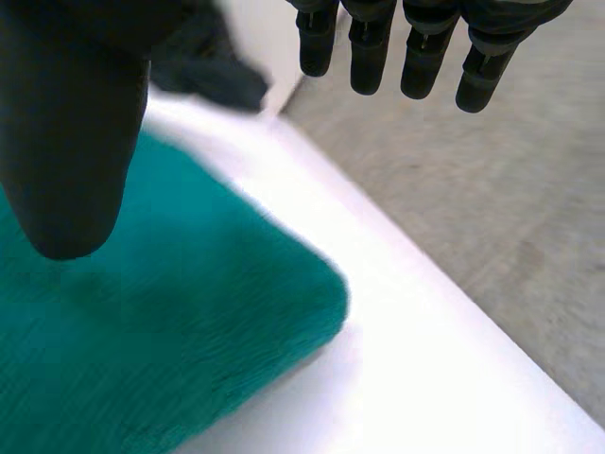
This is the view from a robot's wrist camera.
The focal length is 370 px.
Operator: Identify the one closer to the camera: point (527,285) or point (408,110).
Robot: point (527,285)
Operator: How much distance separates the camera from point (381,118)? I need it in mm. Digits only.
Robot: 731
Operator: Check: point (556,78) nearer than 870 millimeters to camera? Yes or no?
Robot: Yes.
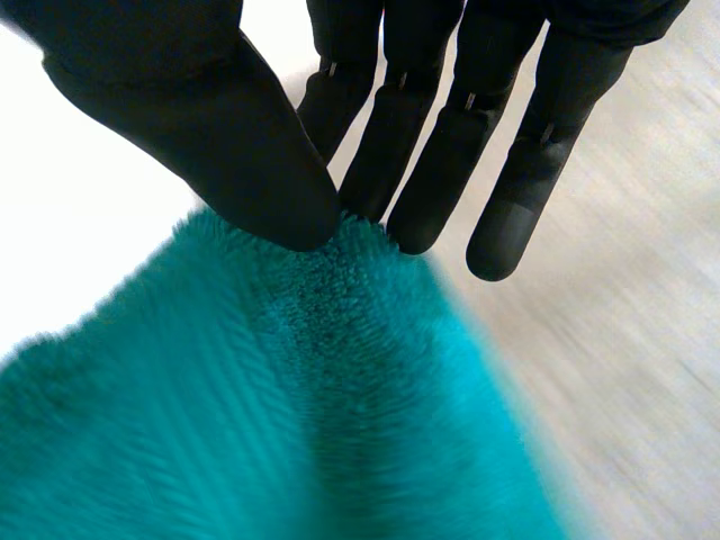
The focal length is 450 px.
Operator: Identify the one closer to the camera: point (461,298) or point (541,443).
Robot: point (541,443)
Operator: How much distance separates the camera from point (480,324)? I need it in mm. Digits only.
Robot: 572
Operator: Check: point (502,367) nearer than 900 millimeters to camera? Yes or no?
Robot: Yes.
